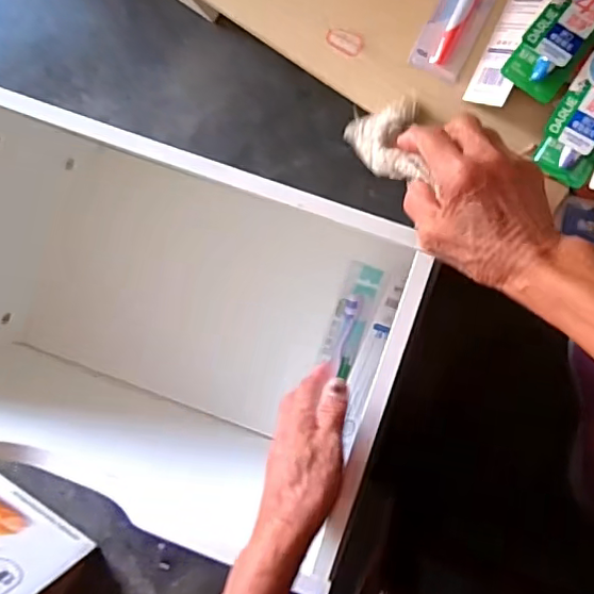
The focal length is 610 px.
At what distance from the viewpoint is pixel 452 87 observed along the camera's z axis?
1.401 feet

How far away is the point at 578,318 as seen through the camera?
11.85 inches

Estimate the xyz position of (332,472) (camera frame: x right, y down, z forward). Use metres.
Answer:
(0.030, 0.113, 0.441)

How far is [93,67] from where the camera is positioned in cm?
84.8

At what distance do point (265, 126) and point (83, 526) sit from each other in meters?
0.537

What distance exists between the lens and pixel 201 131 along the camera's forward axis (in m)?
0.799

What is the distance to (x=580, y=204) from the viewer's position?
408 mm

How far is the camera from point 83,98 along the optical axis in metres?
0.845

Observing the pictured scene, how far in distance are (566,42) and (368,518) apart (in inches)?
23.89

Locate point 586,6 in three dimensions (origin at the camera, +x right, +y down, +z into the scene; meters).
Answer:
(0.195, -0.196, 0.358)

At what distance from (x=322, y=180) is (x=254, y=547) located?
17.62 inches

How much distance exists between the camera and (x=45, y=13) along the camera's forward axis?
33.75 inches

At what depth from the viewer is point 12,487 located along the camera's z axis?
0.868 m

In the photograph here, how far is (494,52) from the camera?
41.4cm

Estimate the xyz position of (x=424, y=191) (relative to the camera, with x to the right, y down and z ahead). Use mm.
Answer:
(83, -69, 377)

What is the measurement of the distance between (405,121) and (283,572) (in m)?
0.300
